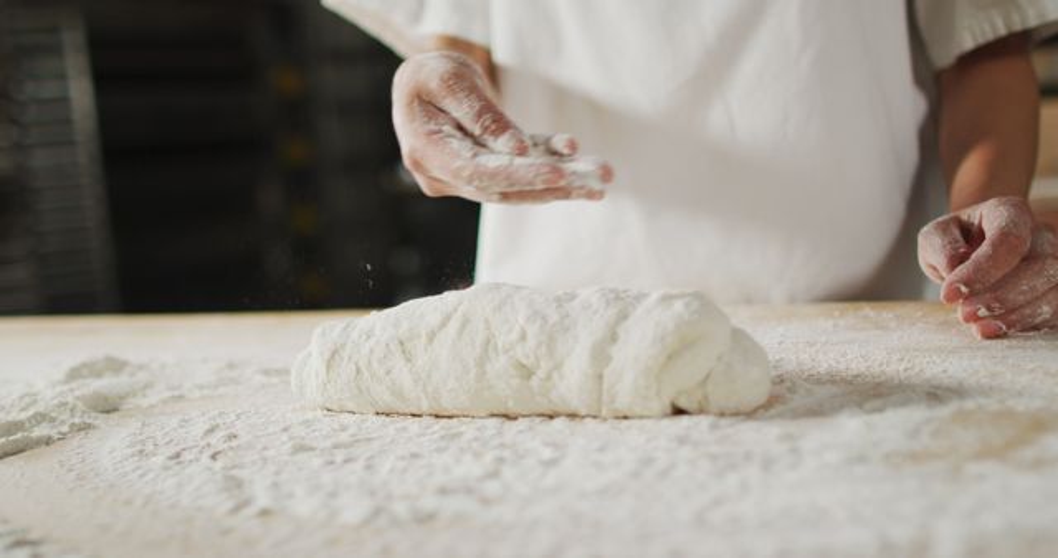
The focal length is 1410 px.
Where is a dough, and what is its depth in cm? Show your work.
Pixel: (536, 357)
Edges: (295, 364), (764, 354)
Apparent size = sqrt((764 - 295)^2 + (364 - 354)^2) = 469 px
True size: about 32.0 cm
Distance from the camera = focal length * true size / apparent size = 1410 * 32.0 / 469 = 96.2 cm
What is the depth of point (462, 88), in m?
1.153
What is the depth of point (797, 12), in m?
1.236
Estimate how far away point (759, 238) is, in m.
1.291
